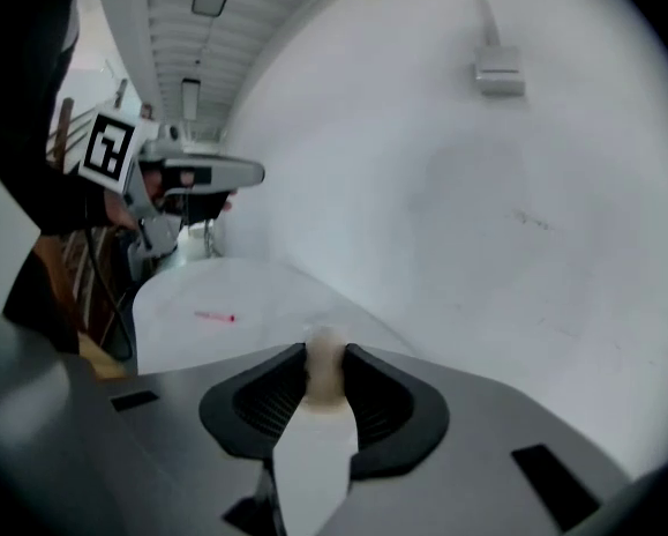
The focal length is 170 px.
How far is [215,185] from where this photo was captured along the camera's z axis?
0.143 m

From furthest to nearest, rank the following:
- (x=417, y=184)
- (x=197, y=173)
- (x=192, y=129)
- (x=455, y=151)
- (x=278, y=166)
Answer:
(x=192, y=129) → (x=278, y=166) → (x=417, y=184) → (x=455, y=151) → (x=197, y=173)

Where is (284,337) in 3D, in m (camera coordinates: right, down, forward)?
(-0.113, 0.161, 0.379)

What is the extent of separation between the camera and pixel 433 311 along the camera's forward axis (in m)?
0.349

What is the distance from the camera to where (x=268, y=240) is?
3.293 ft

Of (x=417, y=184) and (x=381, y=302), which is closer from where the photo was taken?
(x=417, y=184)

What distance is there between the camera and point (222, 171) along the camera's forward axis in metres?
0.139

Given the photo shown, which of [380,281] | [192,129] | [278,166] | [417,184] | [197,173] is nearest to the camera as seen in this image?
[197,173]

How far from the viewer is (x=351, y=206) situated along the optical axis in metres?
0.479

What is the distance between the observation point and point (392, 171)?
363 millimetres

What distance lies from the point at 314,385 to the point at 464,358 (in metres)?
0.378

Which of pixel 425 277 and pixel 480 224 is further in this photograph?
pixel 425 277

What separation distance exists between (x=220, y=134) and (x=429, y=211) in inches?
165.40

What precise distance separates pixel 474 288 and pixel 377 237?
0.806 feet

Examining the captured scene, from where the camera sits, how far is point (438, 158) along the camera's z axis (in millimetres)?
280

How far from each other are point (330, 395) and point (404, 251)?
35.2 cm

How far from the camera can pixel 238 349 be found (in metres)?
0.322

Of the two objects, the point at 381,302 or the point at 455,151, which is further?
the point at 381,302

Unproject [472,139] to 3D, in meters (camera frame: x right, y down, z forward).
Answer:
(0.253, -0.229, 0.223)

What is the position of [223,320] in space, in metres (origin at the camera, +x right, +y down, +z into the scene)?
(-0.279, 0.135, 0.390)

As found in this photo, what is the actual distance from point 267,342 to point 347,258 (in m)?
0.319

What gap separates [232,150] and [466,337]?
8.376 ft

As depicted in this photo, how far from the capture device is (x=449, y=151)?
10.30 inches
